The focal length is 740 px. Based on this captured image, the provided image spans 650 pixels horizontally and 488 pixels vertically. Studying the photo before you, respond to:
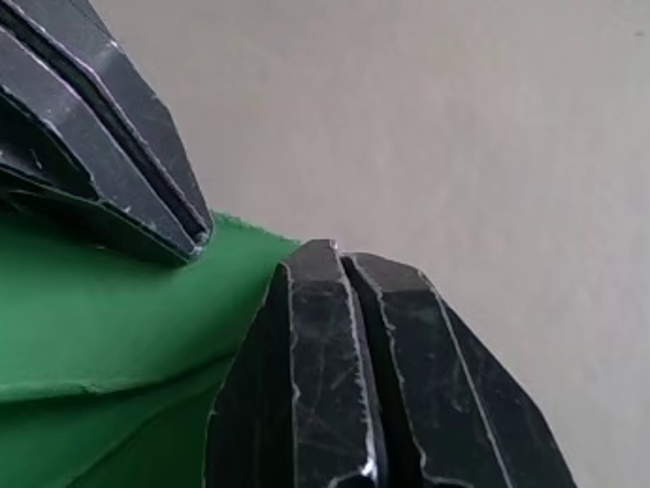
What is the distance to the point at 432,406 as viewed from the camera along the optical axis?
0.216ft

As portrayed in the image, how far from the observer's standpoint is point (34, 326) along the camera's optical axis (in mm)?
96

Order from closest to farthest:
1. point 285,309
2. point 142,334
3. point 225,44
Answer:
point 285,309 < point 142,334 < point 225,44

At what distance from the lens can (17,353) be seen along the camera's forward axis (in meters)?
0.094

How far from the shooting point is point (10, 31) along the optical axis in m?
0.087

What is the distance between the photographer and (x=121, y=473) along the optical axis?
0.300 ft

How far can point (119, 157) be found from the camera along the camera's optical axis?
9.4cm

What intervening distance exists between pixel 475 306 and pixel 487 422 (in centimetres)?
4.6

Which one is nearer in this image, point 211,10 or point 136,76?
point 136,76

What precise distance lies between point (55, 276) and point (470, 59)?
80mm

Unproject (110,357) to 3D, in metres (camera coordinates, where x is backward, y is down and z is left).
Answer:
(-0.096, 0.015, 0.028)

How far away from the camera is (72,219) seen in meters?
0.098

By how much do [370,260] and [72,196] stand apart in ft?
0.126

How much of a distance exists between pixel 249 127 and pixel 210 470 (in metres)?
0.067

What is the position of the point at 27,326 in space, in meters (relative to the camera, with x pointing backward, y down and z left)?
(-0.096, 0.011, 0.039)

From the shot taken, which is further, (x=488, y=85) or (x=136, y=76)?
(x=488, y=85)

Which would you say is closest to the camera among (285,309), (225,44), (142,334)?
(285,309)

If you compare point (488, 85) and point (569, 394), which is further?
point (488, 85)

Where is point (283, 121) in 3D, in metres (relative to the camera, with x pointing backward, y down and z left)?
(-0.121, -0.020, 0.007)

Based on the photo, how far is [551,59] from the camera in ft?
0.440

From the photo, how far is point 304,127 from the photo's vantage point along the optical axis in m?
0.122

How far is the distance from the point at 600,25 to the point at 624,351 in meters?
0.065

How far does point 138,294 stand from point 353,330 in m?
0.040
